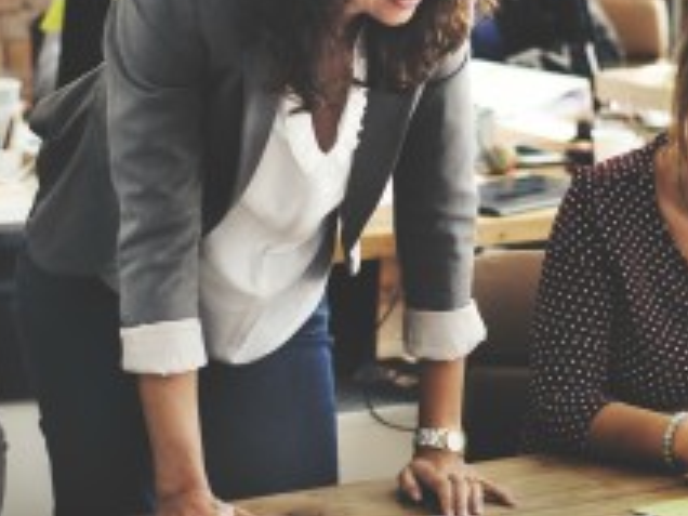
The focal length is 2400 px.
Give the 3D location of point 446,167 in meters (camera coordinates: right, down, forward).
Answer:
(0.10, -0.09, 2.45)

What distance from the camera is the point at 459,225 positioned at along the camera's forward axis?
2.47 meters

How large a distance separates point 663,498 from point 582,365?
28cm

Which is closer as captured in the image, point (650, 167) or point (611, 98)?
point (650, 167)

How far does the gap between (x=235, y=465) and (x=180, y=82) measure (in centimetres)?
50

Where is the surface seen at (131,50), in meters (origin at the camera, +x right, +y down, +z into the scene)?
(-0.20, -0.19, 2.27)

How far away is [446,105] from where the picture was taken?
2.44 meters

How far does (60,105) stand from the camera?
2.63m

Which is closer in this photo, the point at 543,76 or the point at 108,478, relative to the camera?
the point at 108,478

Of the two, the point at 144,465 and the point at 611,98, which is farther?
the point at 611,98

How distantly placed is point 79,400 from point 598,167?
2.08 feet

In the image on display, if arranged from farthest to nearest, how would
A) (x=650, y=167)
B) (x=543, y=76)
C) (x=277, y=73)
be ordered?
(x=543, y=76) → (x=650, y=167) → (x=277, y=73)

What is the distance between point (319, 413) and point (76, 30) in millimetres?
1696

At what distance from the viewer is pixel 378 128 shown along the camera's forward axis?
7.88 ft

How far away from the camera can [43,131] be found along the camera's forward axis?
2.64m

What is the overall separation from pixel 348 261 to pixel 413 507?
45 cm

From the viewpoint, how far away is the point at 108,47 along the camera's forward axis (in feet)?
7.68

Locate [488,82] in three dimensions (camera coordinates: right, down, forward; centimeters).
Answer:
(30, -37, 505)

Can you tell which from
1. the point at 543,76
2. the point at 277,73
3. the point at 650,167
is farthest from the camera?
the point at 543,76

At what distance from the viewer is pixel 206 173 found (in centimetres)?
238

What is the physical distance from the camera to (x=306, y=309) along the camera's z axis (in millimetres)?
2569

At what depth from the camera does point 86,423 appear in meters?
2.56

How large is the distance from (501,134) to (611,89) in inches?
25.4
